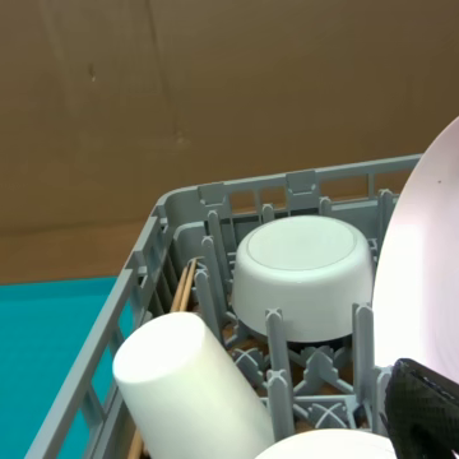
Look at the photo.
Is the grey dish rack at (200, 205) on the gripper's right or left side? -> Right.
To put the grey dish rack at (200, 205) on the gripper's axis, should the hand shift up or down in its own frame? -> Down.
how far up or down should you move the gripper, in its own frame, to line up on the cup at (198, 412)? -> Down by 10 cm.
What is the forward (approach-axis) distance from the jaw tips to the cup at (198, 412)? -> 8 cm.
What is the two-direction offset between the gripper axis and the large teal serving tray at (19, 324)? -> Left by 19 cm; down by 22 cm.
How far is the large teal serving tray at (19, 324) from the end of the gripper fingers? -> 42 cm.
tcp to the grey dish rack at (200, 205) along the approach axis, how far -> 36 cm.
